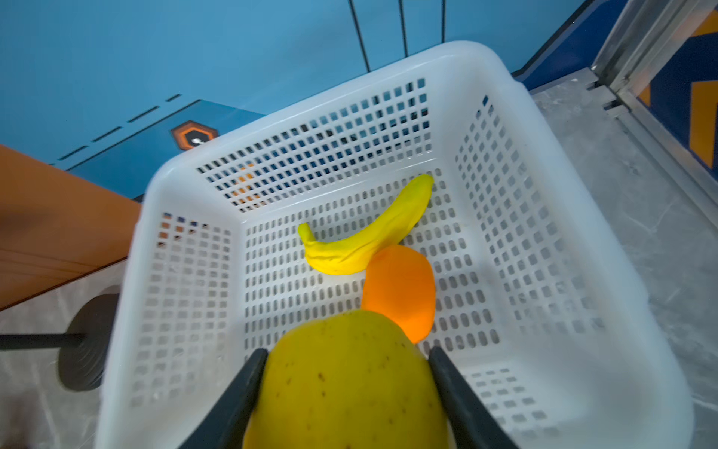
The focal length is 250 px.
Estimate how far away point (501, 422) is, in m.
0.14
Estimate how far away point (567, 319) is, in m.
0.15
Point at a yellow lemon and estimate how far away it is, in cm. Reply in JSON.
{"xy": [345, 388], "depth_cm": 6.5}
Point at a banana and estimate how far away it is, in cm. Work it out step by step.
Location: (369, 237)
Edge pixels: (305, 258), (426, 209)
Size in pixels = √((426 - 305)² + (258 - 209)²) = 131 px
Physical size ≈ 13.1 cm
Distance = focal length · physical size / size in pixels = 250 · 13.1 / 131 = 25.0 cm
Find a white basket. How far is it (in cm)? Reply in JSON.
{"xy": [485, 58], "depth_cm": 19.2}
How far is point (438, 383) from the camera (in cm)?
8.1
